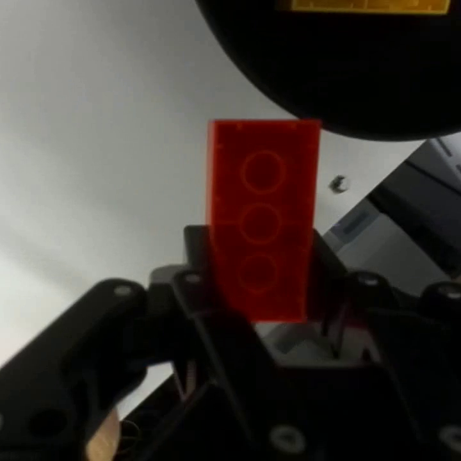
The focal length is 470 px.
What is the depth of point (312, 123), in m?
0.138
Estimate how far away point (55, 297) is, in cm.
25.4
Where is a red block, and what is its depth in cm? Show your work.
Pixel: (262, 149)
Opposite edges: (260, 321), (265, 120)
Span in pixels = sqrt((265 - 260)^2 + (321 - 120)^2) = 201 px
Physical span ≈ 6.1 cm
Depth = focal length * physical span / span in pixels = 470 * 6.1 / 201 = 14.3 cm
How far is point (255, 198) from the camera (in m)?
0.142
